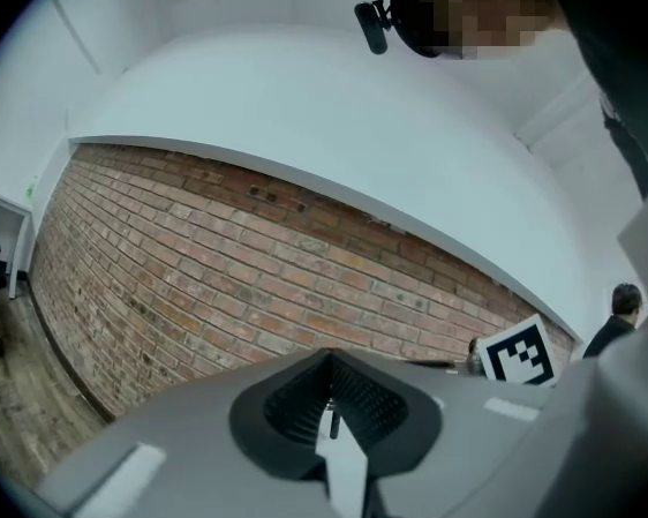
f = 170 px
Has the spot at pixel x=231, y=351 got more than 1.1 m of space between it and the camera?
No
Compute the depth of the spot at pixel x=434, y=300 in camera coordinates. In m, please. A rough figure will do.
0.59 m
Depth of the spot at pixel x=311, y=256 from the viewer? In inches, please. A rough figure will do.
23 in
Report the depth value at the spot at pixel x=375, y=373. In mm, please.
70 mm
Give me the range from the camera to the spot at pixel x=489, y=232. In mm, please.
513 mm
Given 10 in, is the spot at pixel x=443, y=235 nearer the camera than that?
No
